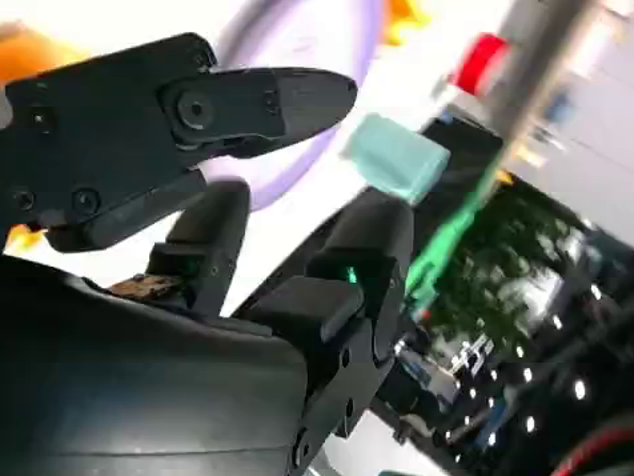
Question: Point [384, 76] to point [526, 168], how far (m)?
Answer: Close to 1.982m.

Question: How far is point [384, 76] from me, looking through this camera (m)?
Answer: I'd say 0.578m.

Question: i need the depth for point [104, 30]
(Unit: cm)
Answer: It's about 22.5cm away.

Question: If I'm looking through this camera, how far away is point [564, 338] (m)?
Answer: Looks like 4.524m.

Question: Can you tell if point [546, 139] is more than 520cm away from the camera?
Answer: No

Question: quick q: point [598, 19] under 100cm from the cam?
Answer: No

